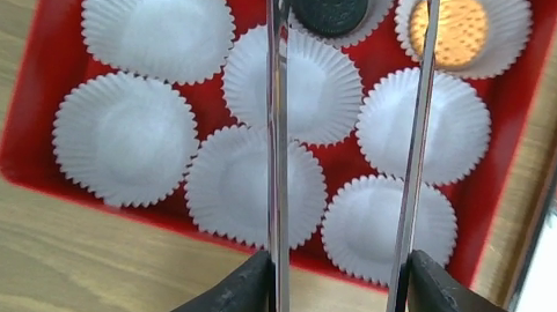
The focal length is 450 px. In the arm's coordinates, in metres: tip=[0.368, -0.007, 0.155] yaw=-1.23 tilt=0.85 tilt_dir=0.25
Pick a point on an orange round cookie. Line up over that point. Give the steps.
Orange round cookie: at (462, 14)
Spot straight below the gripper: (321, 231)
Error right in the image ≈ 0.089 m
Error up in the image ≈ 0.131 m
Image right, in the arm's axes = (cos(yaw), sin(yaw)) = (cos(-1.23), sin(-1.23)) = (0.334, -0.942)
Image up, in the arm's axes = (-sin(yaw), cos(yaw)) = (0.942, 0.334)
Move = error right * image right + error up * image up = 0.089 * (0.334, -0.942) + 0.131 * (0.942, 0.334) = (0.153, -0.040) m
Target = tip + move = (0.368, -0.007) + (0.153, -0.040) = (0.521, -0.047) m
Length of the move = sqrt(0.153^2 + (-0.040)^2) = 0.158 m
Already lined up (within 0.02 m)? 0.158 >= 0.02, so no
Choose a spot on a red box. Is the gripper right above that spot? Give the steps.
Red box: at (56, 65)
Spot straight below the gripper: (321, 231)
Error right in the image ≈ -0.136 m
Error up in the image ≈ 0.091 m
Image right, in the arm's axes = (cos(yaw), sin(yaw)) = (cos(-1.23), sin(-1.23)) = (0.334, -0.942)
Image up, in the arm's axes = (-sin(yaw), cos(yaw)) = (0.942, 0.334)
Move = error right * image right + error up * image up = -0.136 * (0.334, -0.942) + 0.091 * (0.942, 0.334) = (0.040, 0.159) m
Target = tip + move = (0.368, -0.007) + (0.040, 0.159) = (0.408, 0.152) m
Length of the move = sqrt(0.040^2 + 0.159^2) = 0.164 m
Lined up (within 0.02 m)? 0.164 >= 0.02, so no
